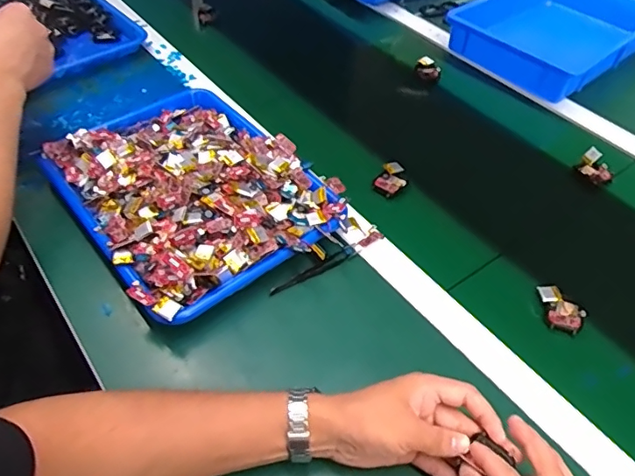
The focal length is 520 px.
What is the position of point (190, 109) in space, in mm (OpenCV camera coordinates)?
(-174, -176, 712)

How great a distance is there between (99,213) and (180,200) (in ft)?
0.35

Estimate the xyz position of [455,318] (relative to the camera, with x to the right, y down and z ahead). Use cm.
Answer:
(14.4, 8.4, 54.5)

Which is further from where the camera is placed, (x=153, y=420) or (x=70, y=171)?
(x=70, y=171)

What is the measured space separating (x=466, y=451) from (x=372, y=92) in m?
1.90

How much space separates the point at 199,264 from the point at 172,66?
1.466 ft

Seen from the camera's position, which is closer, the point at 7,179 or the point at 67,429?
the point at 67,429

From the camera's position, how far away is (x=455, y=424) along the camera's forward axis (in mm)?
415

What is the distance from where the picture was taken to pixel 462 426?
0.41 m

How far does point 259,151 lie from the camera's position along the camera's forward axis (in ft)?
2.10

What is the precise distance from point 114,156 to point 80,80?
25.8 centimetres

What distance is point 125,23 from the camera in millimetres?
880

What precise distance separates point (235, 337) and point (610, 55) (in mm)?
718

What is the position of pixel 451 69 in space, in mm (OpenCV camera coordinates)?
(236, -297, 918)

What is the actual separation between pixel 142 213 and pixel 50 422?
242mm

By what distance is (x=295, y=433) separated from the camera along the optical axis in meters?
0.40

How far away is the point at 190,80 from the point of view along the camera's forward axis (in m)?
0.81

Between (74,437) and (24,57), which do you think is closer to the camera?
(74,437)

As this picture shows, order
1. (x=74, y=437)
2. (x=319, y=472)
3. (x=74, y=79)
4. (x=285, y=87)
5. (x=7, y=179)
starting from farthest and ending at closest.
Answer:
1. (x=285, y=87)
2. (x=74, y=79)
3. (x=7, y=179)
4. (x=319, y=472)
5. (x=74, y=437)

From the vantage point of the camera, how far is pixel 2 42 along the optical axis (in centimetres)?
53.2

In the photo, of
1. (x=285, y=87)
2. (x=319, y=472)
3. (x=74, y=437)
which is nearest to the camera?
(x=74, y=437)

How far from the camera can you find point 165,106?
0.71m

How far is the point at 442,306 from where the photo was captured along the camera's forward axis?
555 millimetres
